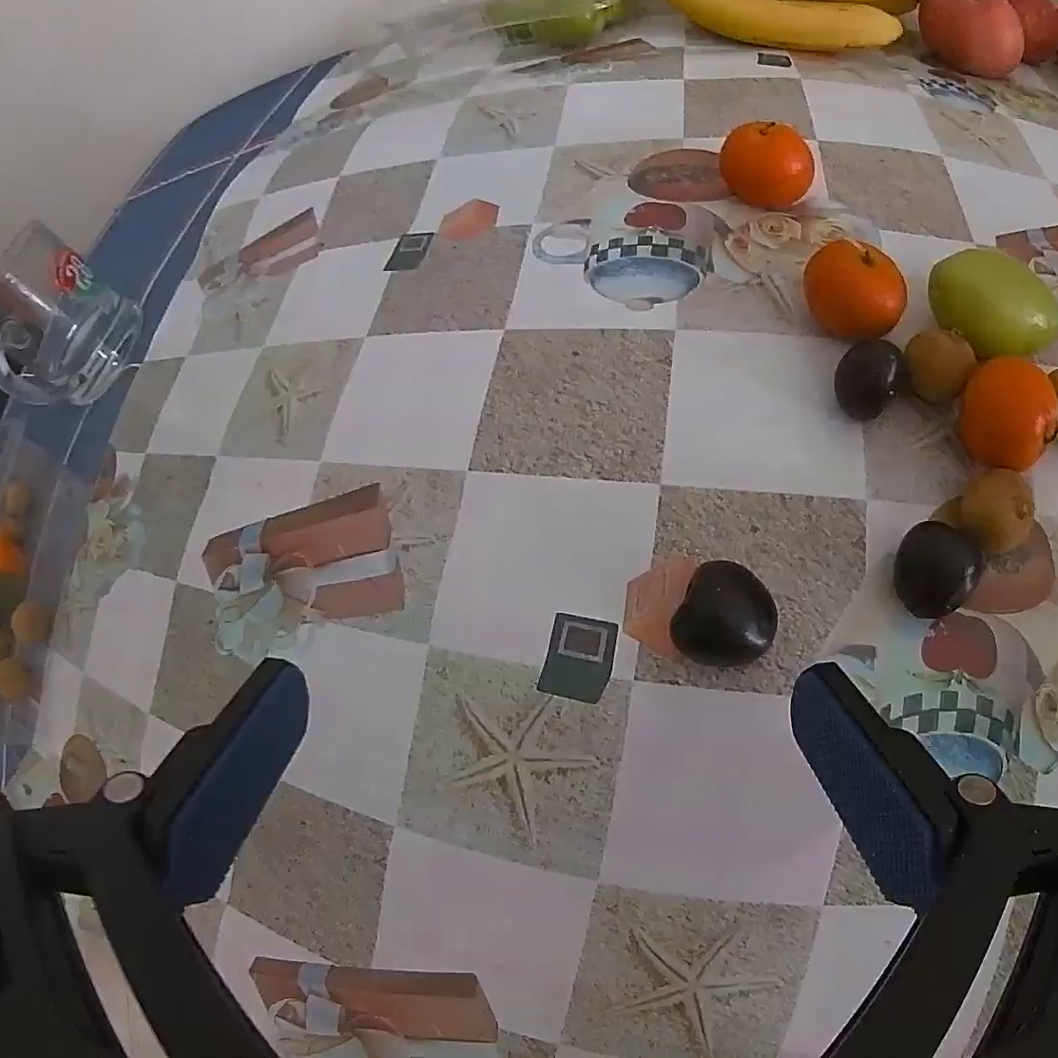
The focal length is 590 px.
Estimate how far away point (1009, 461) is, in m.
0.137
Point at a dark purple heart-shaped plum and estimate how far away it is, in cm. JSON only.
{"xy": [721, 616], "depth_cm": 14.3}
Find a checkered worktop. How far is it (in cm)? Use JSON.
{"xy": [535, 411], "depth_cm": 20.7}
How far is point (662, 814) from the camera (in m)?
0.145
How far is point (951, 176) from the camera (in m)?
0.199
